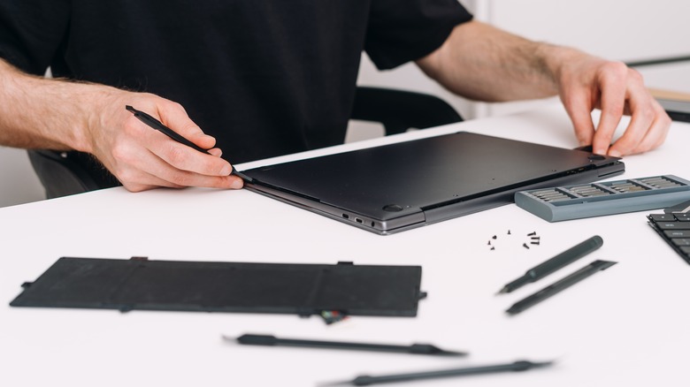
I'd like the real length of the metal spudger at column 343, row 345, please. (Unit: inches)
about 6.1 in
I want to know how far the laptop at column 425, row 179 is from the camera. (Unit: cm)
about 90.3 cm
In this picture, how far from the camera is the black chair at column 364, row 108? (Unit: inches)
about 55.0 in
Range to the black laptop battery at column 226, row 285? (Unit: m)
about 0.737 m
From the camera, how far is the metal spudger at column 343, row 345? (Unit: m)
about 0.672 m
